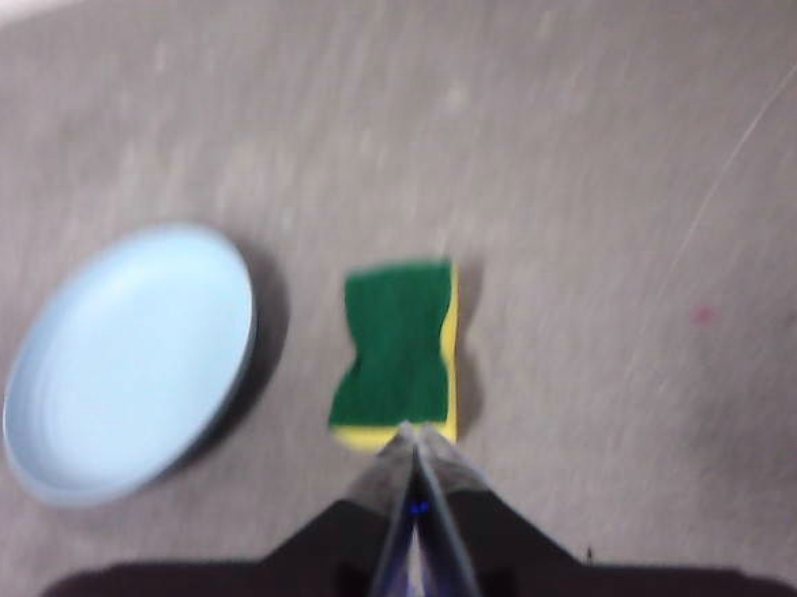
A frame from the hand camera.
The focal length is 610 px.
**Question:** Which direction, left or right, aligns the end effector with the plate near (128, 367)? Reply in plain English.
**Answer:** The plate is positioned to the gripper's left.

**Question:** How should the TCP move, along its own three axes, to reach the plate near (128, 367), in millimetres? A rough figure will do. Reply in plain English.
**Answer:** The hand-frame displacement from the fingertips to the plate near (128, 367) is 199mm left, 110mm down and 275mm forward.

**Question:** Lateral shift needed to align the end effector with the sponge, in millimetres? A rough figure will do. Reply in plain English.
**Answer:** Measured left/right from the fingertips, the sponge sits 8mm left.

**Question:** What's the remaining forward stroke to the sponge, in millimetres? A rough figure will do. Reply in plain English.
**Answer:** Moving straight along its axis, the tool tip reaches the level of the sponge after 200mm.

